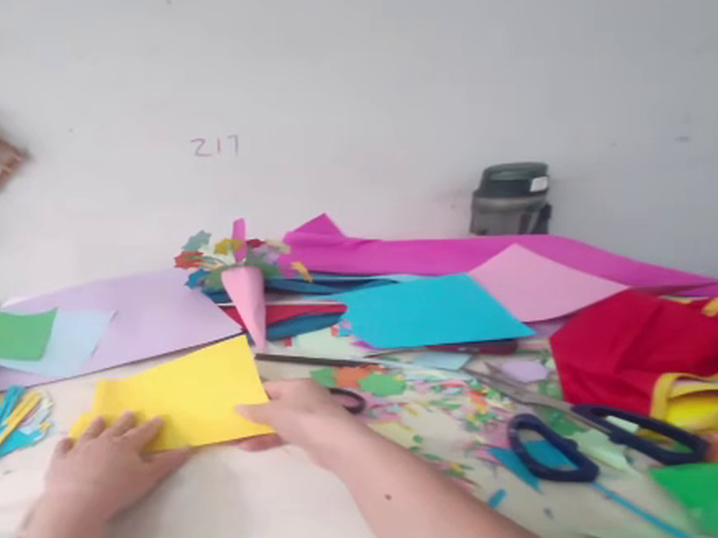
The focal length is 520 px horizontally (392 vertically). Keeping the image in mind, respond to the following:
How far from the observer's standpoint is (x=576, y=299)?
0.64m

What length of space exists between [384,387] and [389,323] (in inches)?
4.74

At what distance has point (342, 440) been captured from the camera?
1.051 ft

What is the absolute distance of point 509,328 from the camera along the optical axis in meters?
0.59

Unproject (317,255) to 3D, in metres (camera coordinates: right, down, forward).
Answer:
(-0.057, -0.025, 0.767)

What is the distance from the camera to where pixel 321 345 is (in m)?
0.57

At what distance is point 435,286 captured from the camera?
2.192ft

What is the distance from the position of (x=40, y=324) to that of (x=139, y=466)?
0.37m

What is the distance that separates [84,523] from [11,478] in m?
0.15

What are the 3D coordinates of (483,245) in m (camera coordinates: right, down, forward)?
(0.139, -0.032, 0.756)

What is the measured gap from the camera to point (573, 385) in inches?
19.61

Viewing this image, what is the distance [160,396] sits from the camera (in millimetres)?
454

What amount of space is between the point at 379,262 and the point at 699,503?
1.492 ft

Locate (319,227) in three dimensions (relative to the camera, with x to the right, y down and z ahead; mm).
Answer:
(-59, -81, 829)

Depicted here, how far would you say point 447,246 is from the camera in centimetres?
76.3

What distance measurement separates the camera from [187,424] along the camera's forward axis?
40.3 cm
